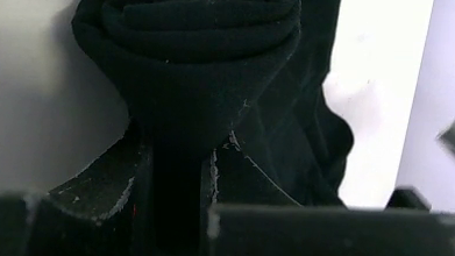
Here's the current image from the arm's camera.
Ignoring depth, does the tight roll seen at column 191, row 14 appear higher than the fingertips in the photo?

yes

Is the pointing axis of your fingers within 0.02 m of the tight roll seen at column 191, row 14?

no

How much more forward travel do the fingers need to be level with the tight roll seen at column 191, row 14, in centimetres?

approx. 0.9 cm

